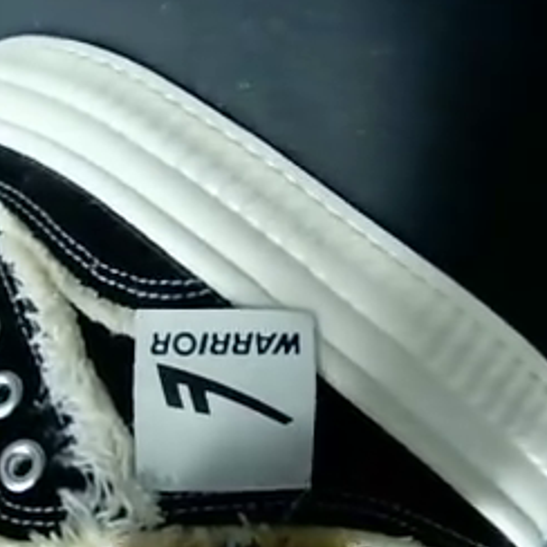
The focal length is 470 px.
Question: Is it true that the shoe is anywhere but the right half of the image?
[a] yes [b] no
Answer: [a]

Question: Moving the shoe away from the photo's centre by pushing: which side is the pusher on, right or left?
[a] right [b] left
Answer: [a]

